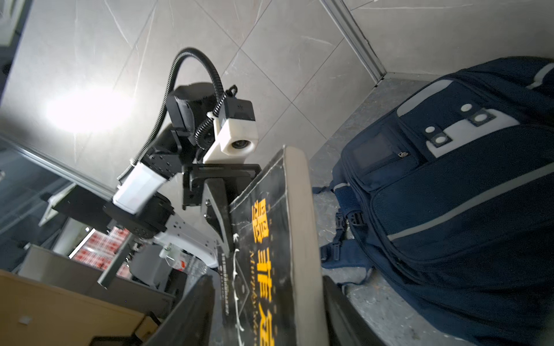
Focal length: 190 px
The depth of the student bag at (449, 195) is 28 cm.
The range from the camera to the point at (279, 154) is 10 cm.
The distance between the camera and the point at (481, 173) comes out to 27 cm.
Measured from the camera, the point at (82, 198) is 82 cm away.
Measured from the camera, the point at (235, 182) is 23 cm away.
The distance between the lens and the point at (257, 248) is 12 cm.
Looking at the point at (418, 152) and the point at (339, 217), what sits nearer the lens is the point at (418, 152).
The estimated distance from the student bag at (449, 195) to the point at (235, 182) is 31 cm.
